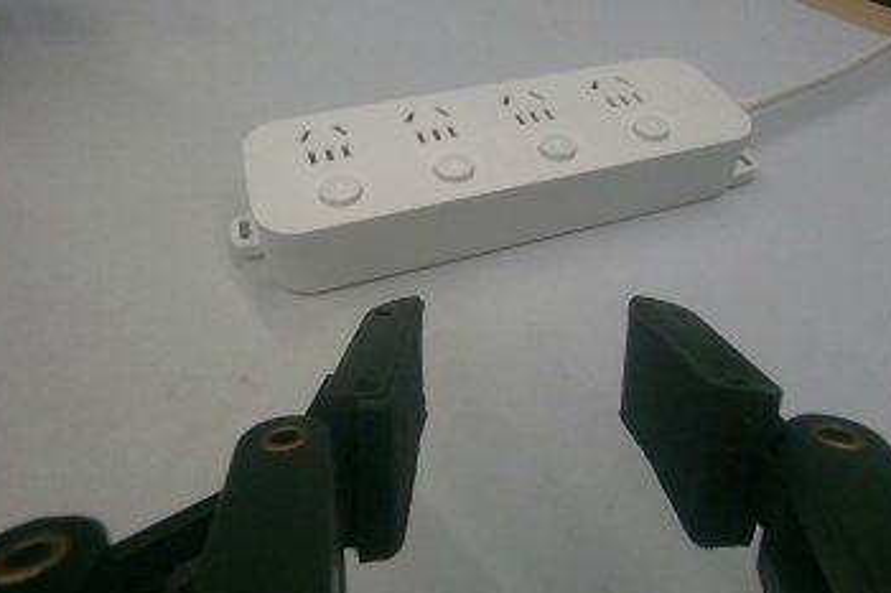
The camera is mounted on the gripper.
<question>wondering how long the power strip at pixel <400, 184> is</question>
<answer>I'd put the power strip at pixel <400, 184> at 7.9 inches.</answer>
